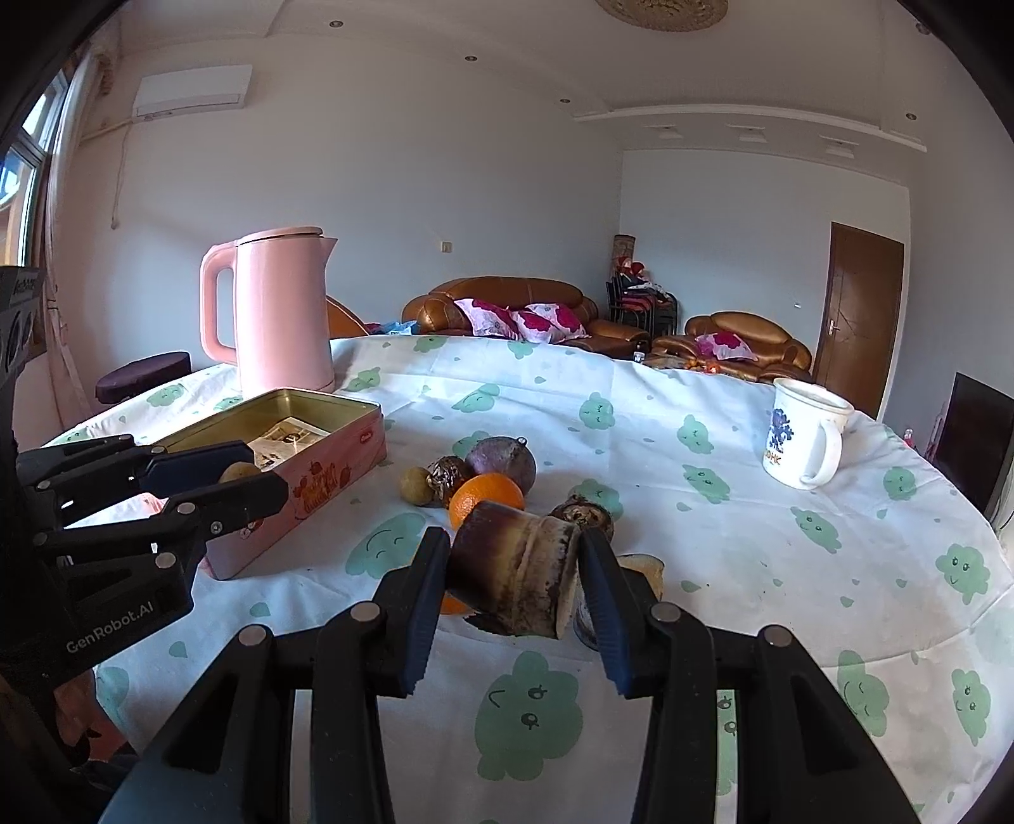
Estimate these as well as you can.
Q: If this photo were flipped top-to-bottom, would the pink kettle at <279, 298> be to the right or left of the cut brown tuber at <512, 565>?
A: left
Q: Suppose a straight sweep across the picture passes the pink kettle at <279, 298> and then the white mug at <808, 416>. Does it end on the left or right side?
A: right
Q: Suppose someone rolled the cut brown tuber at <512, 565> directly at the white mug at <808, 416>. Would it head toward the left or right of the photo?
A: right
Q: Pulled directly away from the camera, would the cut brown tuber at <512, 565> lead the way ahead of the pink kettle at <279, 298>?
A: no
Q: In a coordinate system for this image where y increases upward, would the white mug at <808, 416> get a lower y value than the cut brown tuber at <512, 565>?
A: no
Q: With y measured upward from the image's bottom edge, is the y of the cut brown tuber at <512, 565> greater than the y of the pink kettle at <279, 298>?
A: no
